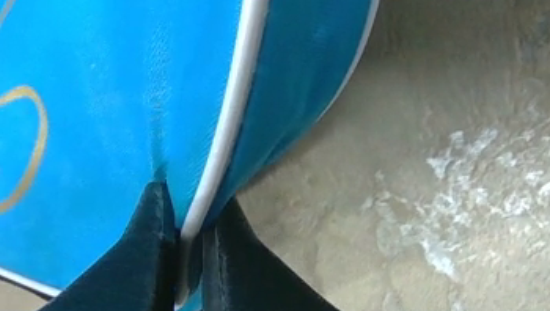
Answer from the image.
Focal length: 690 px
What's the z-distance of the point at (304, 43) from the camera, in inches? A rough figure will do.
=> 4
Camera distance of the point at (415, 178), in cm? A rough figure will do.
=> 17
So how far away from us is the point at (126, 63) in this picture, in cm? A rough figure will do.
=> 15
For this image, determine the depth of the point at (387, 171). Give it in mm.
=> 172
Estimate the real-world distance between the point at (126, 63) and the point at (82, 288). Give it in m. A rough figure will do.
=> 0.08
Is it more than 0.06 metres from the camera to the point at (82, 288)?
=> yes
